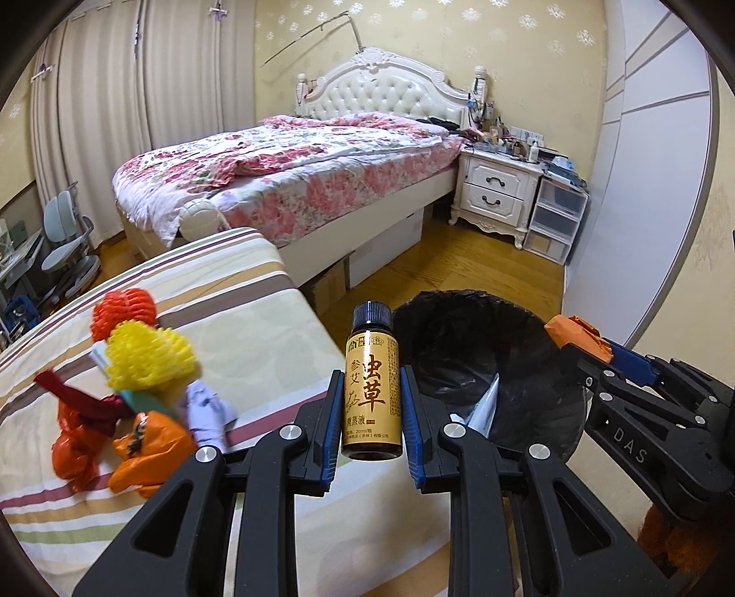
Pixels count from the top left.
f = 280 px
Compute the norm of the vector from the spot at <364, 116> to the spot at <348, 197>. [feet] Roughly is fine. Format: JSON -> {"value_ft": 4}
Distance, the spot at <593, 205> to the spot at <257, 81>? [feet] Roughly is fine. Format: JSON -> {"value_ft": 11}
camera to the spot at <593, 205> distance pls
[feet] Roughly is fine. Format: JSON -> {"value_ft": 4}
Estimate the camera's range to the spot at <365, 121>. [feet] Roughly is fine. Format: JSON -> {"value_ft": 5}
